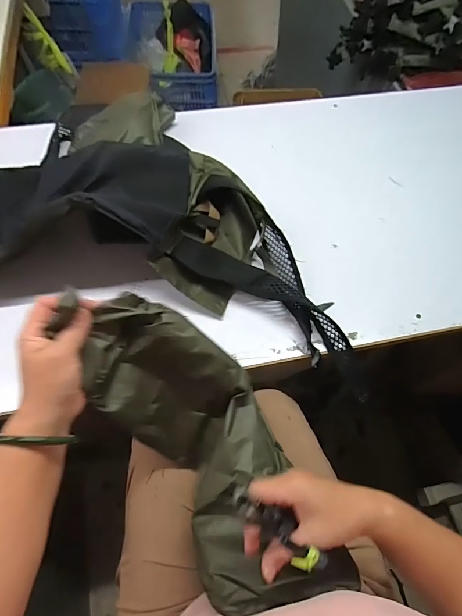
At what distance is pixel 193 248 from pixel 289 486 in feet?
1.300

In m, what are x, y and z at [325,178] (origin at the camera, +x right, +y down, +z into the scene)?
(0.199, -0.257, 0.776)

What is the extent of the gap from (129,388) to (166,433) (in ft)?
0.301

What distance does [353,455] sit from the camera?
3.012 ft

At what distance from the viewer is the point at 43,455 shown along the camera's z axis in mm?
335

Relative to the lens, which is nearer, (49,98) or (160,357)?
(160,357)

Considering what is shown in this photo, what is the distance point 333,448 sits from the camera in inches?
36.78

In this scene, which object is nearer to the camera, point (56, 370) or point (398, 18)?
point (56, 370)

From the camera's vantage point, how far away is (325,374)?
90.9 centimetres

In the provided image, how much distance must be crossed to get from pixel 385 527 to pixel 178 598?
295 mm

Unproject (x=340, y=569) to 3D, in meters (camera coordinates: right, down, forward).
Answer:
(0.119, 0.286, 0.340)

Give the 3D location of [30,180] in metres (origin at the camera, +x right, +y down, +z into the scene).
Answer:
(-0.344, -0.211, 0.704)

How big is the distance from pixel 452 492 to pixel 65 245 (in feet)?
3.919

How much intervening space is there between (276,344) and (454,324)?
0.298 meters

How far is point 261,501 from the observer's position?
31.1 cm

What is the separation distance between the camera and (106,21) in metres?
1.748

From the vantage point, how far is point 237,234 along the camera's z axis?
652mm

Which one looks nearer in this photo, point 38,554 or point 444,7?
point 38,554

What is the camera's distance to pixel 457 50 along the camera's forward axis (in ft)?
2.948

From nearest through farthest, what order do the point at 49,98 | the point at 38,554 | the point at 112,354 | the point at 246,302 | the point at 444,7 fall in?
the point at 38,554 < the point at 112,354 < the point at 246,302 < the point at 444,7 < the point at 49,98

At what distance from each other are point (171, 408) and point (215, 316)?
172 mm

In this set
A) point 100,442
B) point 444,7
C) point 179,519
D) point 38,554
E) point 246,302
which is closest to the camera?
point 38,554

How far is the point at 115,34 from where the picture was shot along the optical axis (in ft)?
6.012
